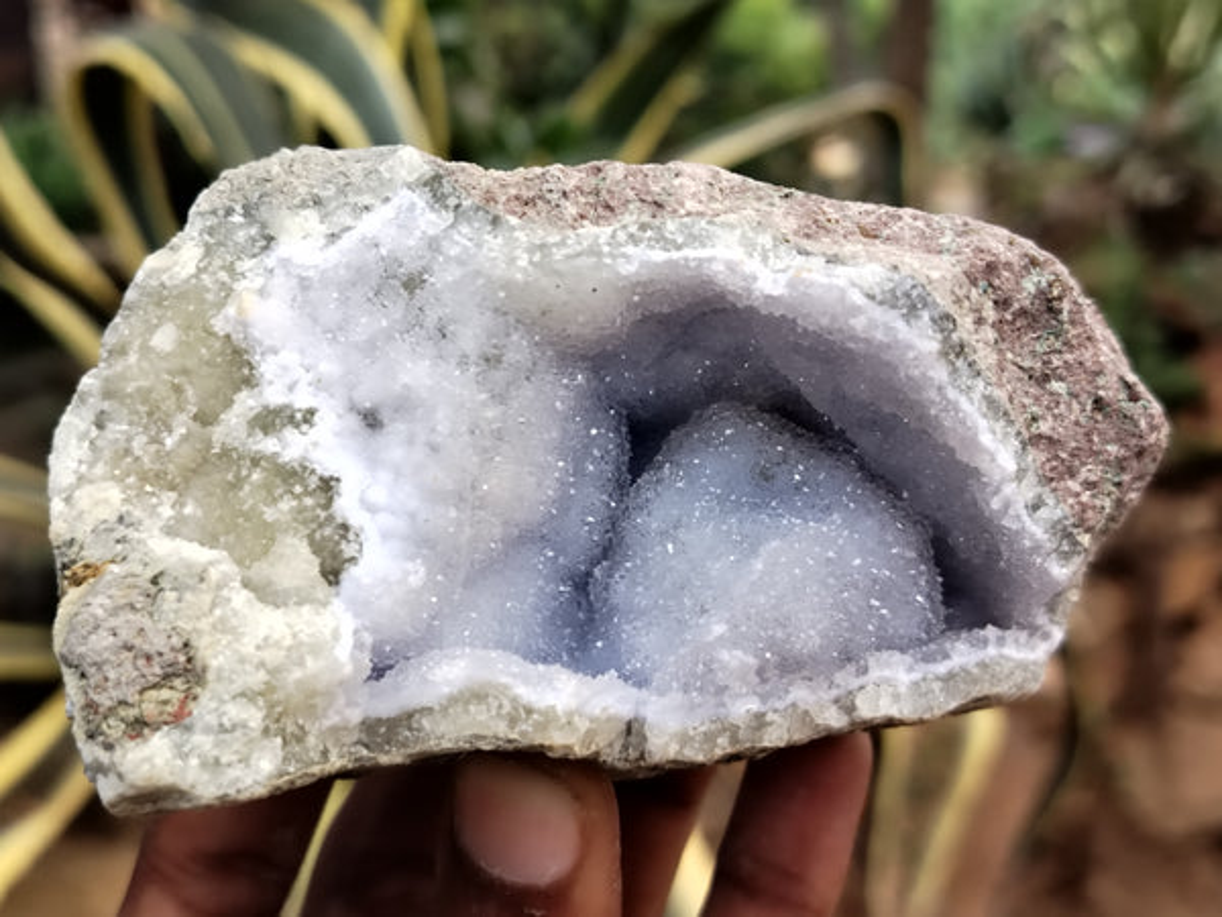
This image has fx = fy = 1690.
(1) From the image, estimate how long the mineral specimen really is.
Solution: Approx. 120 mm
(2) Guess how far the mineral specimen is from the lens.
Solution: Approx. 193 mm
